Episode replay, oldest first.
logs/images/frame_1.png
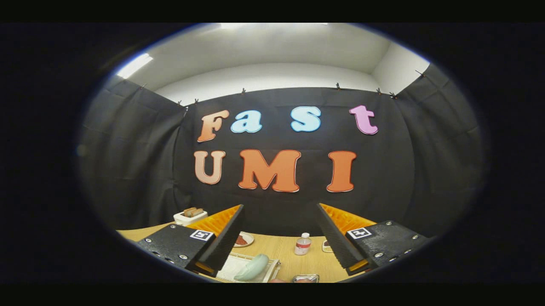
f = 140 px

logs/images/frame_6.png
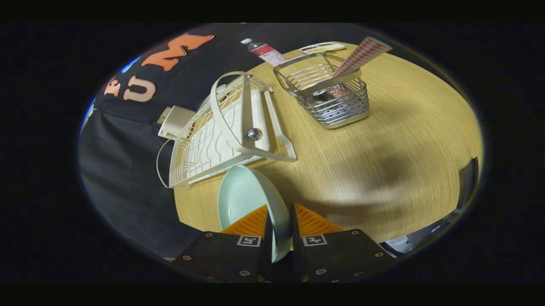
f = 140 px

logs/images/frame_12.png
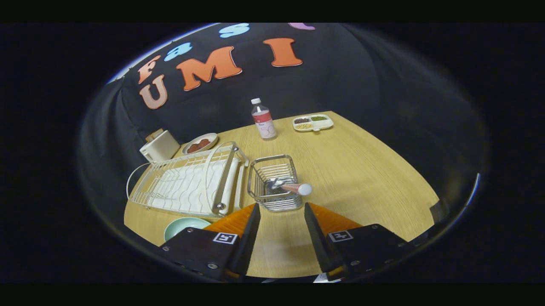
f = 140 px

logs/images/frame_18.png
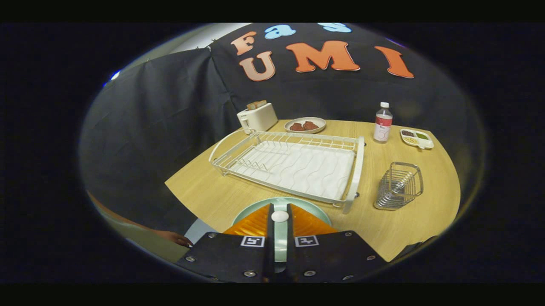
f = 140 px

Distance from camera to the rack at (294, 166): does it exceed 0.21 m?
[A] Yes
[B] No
A
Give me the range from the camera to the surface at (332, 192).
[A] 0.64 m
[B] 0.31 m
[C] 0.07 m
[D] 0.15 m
B
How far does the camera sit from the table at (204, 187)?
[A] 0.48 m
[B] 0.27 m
A
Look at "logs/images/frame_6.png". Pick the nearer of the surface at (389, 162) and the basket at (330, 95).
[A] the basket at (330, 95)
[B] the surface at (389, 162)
B
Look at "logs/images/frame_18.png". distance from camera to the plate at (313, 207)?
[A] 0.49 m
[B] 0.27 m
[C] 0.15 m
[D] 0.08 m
B
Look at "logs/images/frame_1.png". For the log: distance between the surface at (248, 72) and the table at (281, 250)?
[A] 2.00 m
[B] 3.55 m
A
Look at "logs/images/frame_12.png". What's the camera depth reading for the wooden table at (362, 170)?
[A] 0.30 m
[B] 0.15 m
A
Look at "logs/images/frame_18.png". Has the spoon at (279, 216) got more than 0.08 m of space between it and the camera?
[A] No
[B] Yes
B
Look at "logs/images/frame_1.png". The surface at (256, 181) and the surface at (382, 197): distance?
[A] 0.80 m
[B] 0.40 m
A
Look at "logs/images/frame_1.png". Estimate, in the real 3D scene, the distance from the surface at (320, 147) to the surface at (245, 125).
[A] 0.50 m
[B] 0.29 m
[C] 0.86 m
A
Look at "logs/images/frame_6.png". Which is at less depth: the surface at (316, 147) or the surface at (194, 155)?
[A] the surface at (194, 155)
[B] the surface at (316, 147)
B
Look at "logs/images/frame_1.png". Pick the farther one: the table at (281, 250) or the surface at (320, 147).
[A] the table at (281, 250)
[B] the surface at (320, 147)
B
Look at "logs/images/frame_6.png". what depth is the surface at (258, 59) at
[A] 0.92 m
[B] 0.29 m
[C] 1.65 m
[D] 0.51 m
D
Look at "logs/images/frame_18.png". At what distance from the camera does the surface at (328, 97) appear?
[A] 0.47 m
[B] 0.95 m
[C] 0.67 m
C
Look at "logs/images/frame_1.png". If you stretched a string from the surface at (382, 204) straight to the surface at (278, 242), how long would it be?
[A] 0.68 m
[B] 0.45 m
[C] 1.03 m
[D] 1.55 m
A
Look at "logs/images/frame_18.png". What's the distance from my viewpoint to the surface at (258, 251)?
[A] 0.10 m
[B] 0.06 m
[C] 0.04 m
B
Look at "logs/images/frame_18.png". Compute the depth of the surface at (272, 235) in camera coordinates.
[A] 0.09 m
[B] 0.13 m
A
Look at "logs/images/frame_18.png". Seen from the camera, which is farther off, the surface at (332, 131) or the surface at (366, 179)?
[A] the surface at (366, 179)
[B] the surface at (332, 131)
B
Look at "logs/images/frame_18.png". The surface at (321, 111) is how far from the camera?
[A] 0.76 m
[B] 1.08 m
A
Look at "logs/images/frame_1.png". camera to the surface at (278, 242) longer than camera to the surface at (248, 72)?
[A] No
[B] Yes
A
